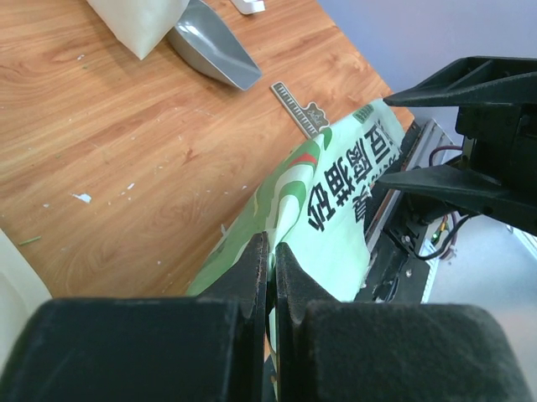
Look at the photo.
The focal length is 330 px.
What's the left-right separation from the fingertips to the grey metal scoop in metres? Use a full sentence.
The left-right offset of the grey metal scoop with respect to the end effector is 0.105 meters left.
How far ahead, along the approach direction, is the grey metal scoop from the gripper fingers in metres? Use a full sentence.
Depth-wise, along the approach, the grey metal scoop lies in front of the fingers by 0.363 meters.
